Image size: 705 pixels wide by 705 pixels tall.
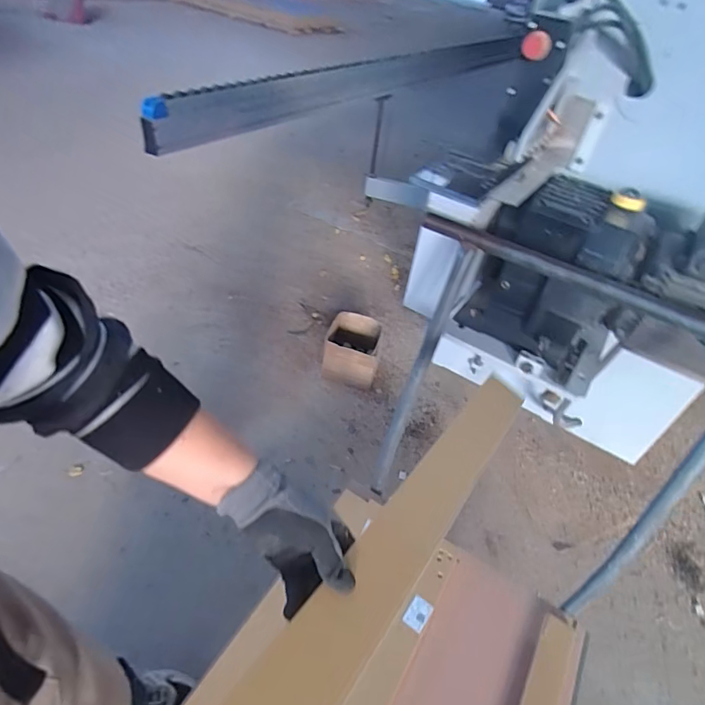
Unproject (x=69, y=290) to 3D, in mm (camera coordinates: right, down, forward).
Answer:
(-191, -42, 314)

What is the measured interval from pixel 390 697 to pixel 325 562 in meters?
0.581

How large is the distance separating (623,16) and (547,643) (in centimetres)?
120.8

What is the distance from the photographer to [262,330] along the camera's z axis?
188.5 cm

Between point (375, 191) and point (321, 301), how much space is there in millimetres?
529

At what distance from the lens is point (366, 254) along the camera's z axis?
2417 mm

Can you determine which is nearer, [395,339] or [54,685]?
[54,685]

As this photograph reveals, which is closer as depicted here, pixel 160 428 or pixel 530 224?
pixel 160 428

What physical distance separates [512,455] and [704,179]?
0.942 metres

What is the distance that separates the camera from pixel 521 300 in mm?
1011

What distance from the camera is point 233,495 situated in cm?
40.4

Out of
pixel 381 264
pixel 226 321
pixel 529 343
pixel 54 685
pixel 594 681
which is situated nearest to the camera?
pixel 54 685

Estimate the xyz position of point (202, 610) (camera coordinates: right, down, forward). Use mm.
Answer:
(-365, 626, 1130)

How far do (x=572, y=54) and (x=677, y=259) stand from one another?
463mm

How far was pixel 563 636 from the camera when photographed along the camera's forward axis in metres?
0.927

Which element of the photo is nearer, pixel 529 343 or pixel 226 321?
pixel 529 343

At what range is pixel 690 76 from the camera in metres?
1.054

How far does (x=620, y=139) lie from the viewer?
3.458ft

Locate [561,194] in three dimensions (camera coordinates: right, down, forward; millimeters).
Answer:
(431, -325, 957)

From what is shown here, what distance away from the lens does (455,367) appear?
5.293 feet

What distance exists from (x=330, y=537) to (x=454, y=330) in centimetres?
73.8

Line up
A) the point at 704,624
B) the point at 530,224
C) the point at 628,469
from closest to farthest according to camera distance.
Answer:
the point at 530,224, the point at 704,624, the point at 628,469

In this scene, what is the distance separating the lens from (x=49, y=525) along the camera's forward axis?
124.6cm
